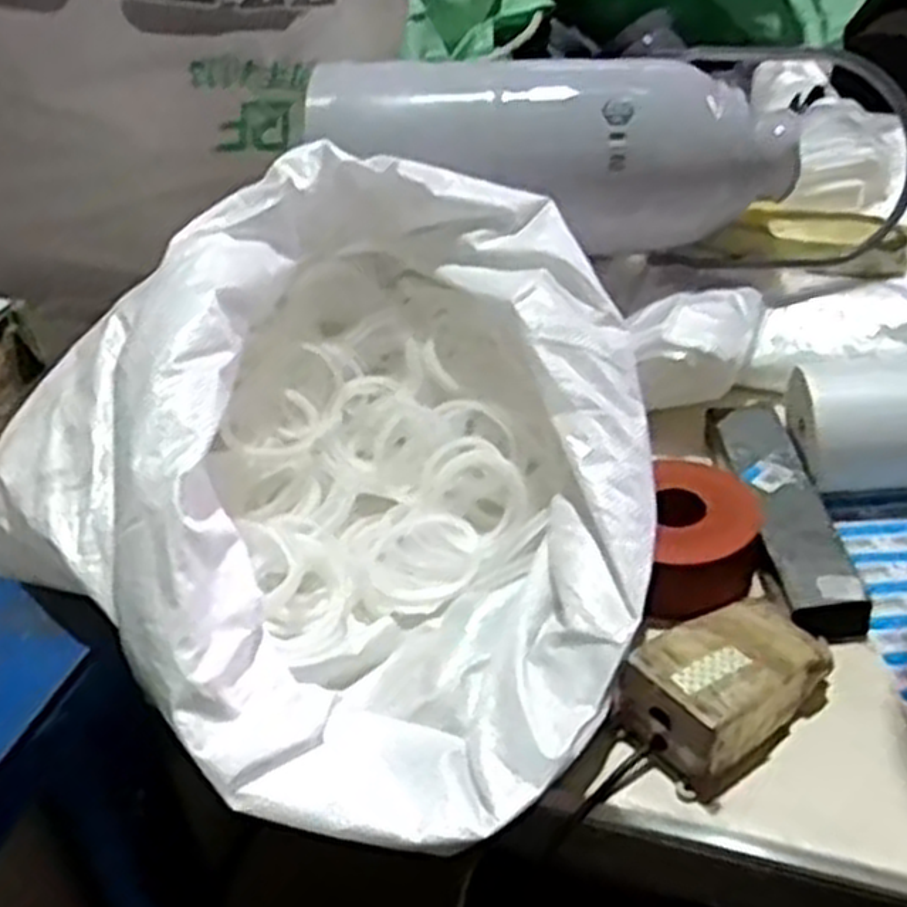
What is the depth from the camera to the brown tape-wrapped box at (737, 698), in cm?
58.7
